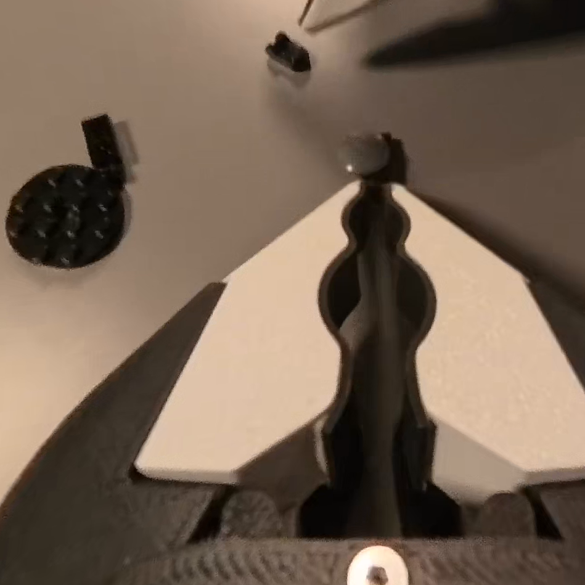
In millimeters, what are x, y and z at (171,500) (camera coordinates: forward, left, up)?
(68, 13, -25)

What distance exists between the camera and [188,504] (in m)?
0.07

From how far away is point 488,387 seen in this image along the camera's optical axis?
73 mm

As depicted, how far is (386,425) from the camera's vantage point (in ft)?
0.45

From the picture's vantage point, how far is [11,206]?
0.530 feet

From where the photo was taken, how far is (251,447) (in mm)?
71

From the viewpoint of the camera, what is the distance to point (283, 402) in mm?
77

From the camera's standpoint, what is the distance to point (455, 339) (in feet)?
0.27

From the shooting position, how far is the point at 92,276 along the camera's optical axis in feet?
0.52

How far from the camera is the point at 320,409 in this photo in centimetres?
7.4

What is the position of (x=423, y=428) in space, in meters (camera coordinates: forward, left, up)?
(0.075, -0.021, -0.021)
